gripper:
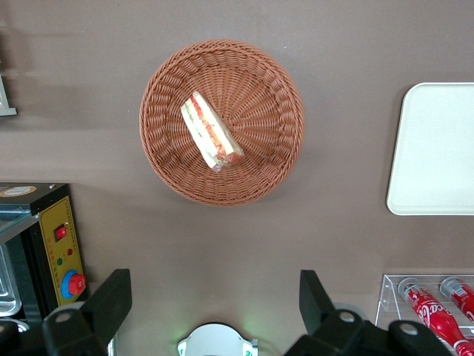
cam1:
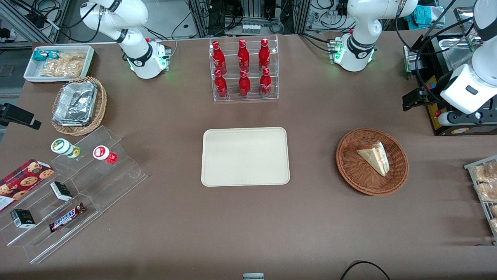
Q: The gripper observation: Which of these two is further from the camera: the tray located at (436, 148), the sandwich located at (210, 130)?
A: tray
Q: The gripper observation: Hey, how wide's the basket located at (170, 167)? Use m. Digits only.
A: 0.29
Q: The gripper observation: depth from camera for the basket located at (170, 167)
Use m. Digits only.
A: 0.56
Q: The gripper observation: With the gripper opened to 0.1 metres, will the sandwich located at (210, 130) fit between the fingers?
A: yes
